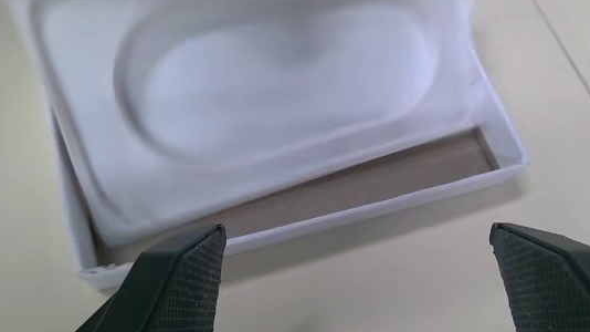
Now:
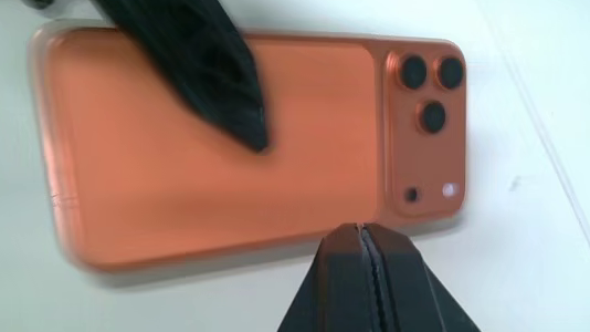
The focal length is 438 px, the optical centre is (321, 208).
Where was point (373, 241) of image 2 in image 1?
on the gripper
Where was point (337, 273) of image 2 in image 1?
on the gripper
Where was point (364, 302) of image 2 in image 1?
on the gripper
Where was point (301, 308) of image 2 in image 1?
on the gripper
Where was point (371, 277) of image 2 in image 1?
on the gripper
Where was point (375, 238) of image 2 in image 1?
on the gripper
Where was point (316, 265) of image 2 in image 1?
on the gripper
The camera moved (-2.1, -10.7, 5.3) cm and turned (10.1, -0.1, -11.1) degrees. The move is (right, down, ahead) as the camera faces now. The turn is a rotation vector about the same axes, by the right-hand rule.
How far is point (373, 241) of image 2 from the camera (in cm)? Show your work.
In image 1: it moves with the camera, so can't triangulate
Depth ≈ 8.3 cm
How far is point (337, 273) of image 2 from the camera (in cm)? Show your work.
In image 1: it moves with the camera, so can't triangulate
Depth ≈ 7.2 cm
